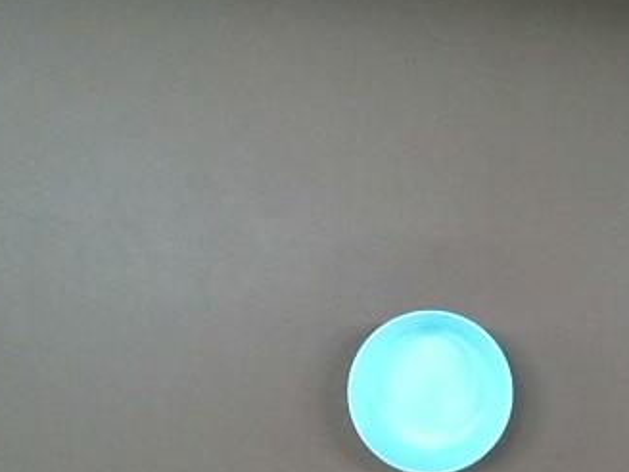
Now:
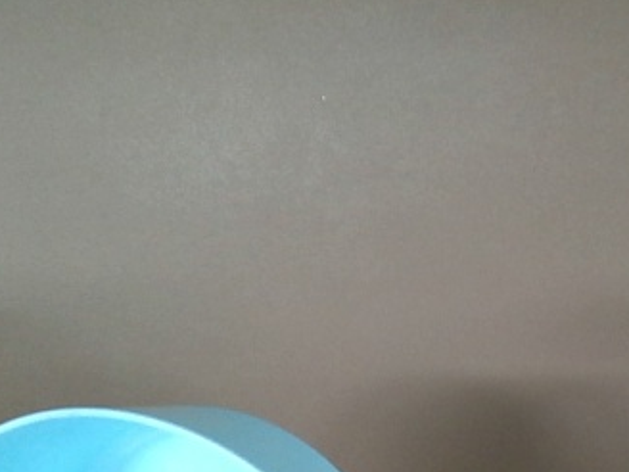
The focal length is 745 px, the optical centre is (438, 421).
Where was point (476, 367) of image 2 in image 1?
[310, 280]
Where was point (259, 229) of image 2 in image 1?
[187, 194]
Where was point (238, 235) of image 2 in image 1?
[174, 197]
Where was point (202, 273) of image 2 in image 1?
[149, 218]
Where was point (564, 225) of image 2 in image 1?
[362, 202]
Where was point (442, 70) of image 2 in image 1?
[298, 115]
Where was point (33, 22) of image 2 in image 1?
[62, 69]
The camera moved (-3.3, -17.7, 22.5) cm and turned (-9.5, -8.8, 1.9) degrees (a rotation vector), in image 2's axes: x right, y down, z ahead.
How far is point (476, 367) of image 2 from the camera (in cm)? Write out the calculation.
Same point in image 1: (310, 280)
Lens distortion: small
With the camera's turn undone = (310, 280) rotated by (9.5, 8.8, -1.9) degrees = (416, 152)
Parallax in y = 152 - 367 = -215 px
Pixels from centre = 152 - 421 = -269 px
Depth = (focal length * move down - pixels from centre * move ahead) / parallax = (745 * (-17.7) - (-269) * 22.5) / (-215) = (-13186.5 - (-6052.5)) / (-215) = -7134 / (-215) = 33.2 cm
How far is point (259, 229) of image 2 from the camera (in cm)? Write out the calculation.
Same point in image 1: (187, 194)
Lens distortion: small
With the camera's turn undone = (187, 194) rotated by (9.5, 8.8, -1.9) degrees = (288, 70)
Parallax in y = 70 - 229 = -159 px
Pixels from centre = 70 - 421 = -351 px
Depth = (focal length * move down - pixels from centre * move ahead) / parallax = (745 * (-17.7) - (-351) * 22.5) / (-159) = (-13186.5 - (-7897.5)) / (-159) = -5289 / (-159) = 33.3 cm
